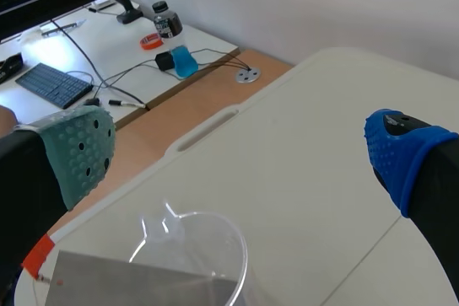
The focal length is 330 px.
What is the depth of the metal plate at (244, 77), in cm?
97.6
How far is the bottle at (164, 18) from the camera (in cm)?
90.8
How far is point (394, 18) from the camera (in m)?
0.622
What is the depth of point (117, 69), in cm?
112.3
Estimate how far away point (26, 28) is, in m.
1.124
